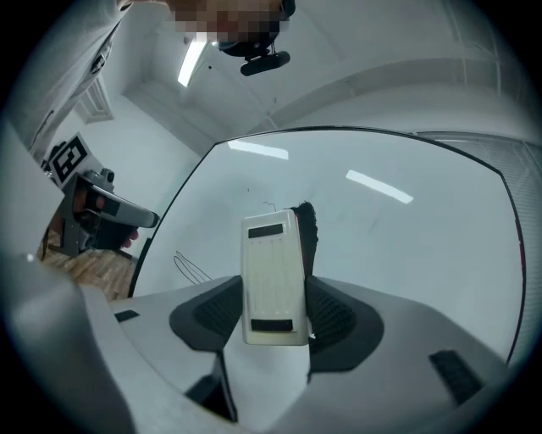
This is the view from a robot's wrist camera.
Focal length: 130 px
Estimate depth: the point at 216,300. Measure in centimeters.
approx. 6.1 cm
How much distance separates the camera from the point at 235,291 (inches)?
approx. 3.2 in
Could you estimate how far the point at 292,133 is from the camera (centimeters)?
approx. 36.8 cm
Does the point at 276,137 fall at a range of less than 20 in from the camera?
yes
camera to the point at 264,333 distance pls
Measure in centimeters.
approx. 7.3 cm
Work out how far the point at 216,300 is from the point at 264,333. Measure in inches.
approx. 1.8 in
